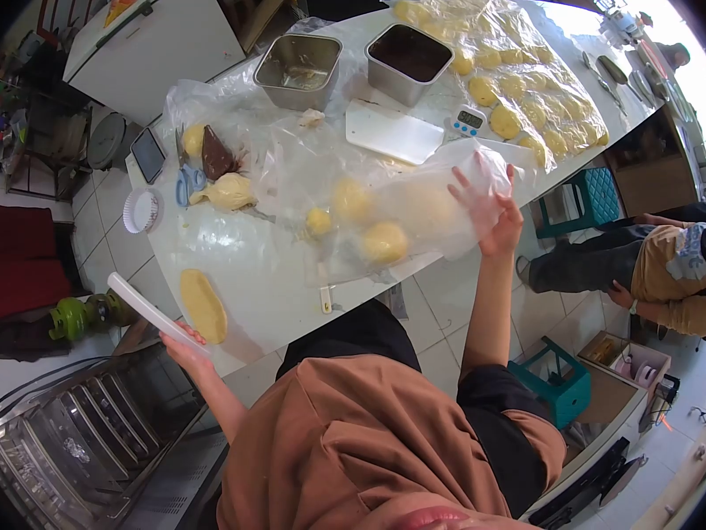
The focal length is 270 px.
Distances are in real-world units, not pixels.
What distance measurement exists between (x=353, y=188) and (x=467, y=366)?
1.133 ft

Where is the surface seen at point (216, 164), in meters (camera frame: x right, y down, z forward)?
(-0.257, -0.190, 0.446)

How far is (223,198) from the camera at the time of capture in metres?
0.45

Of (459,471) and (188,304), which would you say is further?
(188,304)

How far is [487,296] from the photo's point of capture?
14.82 inches

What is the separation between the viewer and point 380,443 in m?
0.17

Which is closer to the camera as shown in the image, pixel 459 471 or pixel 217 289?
pixel 459 471

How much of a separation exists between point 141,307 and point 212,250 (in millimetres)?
186

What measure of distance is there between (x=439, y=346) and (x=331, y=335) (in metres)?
1.02

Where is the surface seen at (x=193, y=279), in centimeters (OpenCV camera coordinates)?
(-32.5, 2.8, 48.7)

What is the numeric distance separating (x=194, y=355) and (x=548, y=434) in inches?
18.98

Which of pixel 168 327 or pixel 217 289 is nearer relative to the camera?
pixel 168 327

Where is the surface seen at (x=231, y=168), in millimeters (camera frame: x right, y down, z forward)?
(-230, -185, 460)

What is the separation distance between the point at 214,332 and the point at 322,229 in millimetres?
302

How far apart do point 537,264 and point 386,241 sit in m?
1.33

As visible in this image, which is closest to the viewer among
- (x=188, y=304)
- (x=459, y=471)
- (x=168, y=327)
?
(x=459, y=471)

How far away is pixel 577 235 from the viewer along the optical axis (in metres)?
1.27

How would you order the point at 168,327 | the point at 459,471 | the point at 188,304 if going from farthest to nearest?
1. the point at 188,304
2. the point at 168,327
3. the point at 459,471

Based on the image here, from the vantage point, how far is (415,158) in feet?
1.46

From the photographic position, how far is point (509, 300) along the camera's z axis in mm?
365

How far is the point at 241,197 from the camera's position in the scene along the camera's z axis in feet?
1.51

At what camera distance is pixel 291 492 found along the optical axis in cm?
14.4

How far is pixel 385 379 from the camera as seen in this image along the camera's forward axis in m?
0.25
